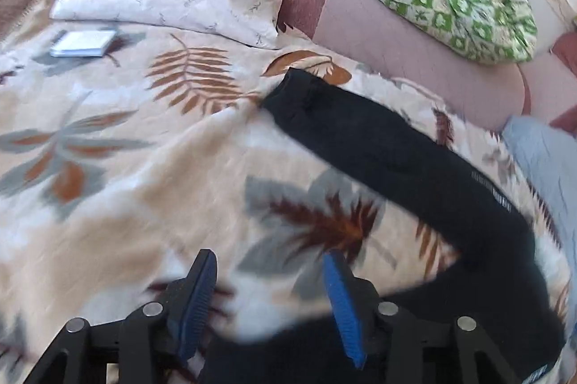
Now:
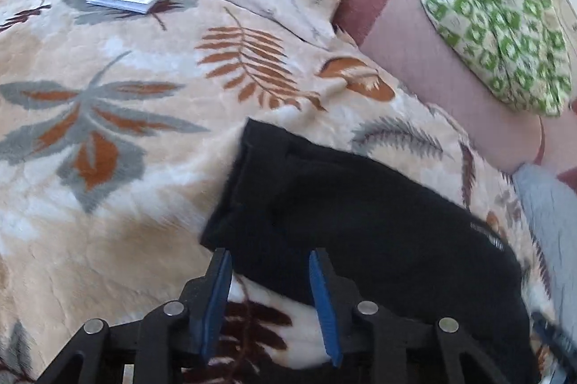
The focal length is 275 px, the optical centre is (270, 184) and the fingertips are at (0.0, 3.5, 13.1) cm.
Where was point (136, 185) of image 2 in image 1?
[97, 196]
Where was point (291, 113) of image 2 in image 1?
[229, 114]
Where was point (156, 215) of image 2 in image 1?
[112, 214]
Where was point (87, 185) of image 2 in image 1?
[63, 202]
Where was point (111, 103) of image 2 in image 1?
[78, 137]
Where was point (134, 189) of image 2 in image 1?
[95, 198]
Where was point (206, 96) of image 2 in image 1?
[154, 115]
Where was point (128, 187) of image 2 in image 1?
[92, 198]
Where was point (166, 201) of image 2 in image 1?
[120, 203]
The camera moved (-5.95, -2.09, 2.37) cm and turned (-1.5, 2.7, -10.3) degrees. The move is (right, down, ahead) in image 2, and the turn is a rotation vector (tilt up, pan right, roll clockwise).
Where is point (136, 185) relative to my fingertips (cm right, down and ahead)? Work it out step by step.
Same point in image 1: (97, 196)
Lens distortion: too large to triangulate
Depth ≈ 14.8 cm
Right of the camera ≈ -7.9 cm
Down from the camera ≈ 0.1 cm
From the fingertips = (right, down, depth) - fingertips = (-7.9, 0.1, 14.8) - (0.0, 3.5, 13.1) = (-7.9, -3.4, 1.7) cm
Is that point where the fingertips would close? no
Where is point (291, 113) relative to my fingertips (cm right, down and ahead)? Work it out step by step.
Same point in image 1: (229, 114)
Lens distortion: small
Without the rotation = (229, 114) rotated by (1.5, -2.7, 10.3) degrees = (229, 98)
Disparity in x = 229 - 291 = -62 px
Pixels from centre = 229 - 270 = -41 px
Depth = (focal length * move right - pixels from centre * move ahead) / disparity = (275 * (-5.95) - (-41) * 2.37) / (-62) = (-1636.25 - (-97.17)) / (-62) = -1539.08 / (-62) = 24.8 cm
Right of the camera = (x - centre x) * depth / focal length = (291 - 270) * 24.8 / 275 = 1.9 cm
Down from the camera = (y - centre y) * depth / focal length = (113 - 184) * 24.8 / 275 = -6.4 cm
From the fingertips = (right, down, depth) - fingertips = (1.9, -6.4, 24.8) - (0.0, 3.5, 13.1) = (1.9, -9.9, 11.7) cm
Is that point where the fingertips would close? no
